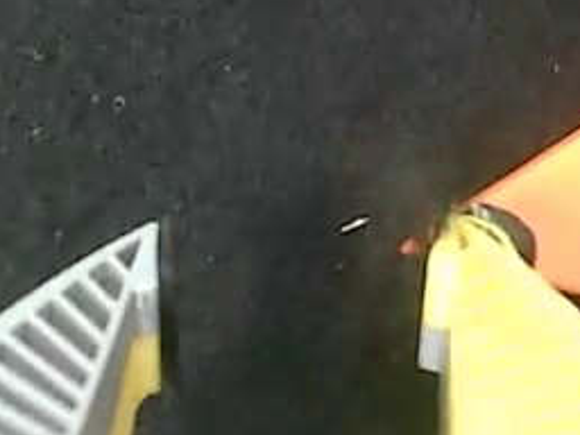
Could you work out the distance between pixel column 239, row 19 and pixel column 386, row 211?
[A] 0.037 m
[B] 0.010 m
[C] 0.019 m
-> A
How far away from the viewer does pixel column 277, row 161 sit?
[A] 0.075 m
[B] 0.155 m
-> B
Measure how far pixel column 560, row 356 and pixel column 277, row 161 are from each other.
[A] 0.059 m
[B] 0.084 m
-> A
Camera-to-pixel column 239, row 19 range?
[A] 0.155 m
[B] 0.315 m
[C] 1.300 m
[D] 0.640 m
-> A
Estimate the real-world distance between pixel column 474, row 379 and pixel column 576, row 261.
[A] 0.074 m
[B] 0.110 m
[C] 0.050 m
-> C
Quick one: depth of pixel column 560, row 356?
[A] 0.025 m
[B] 0.052 m
[C] 0.228 m
[D] 0.109 m
-> D
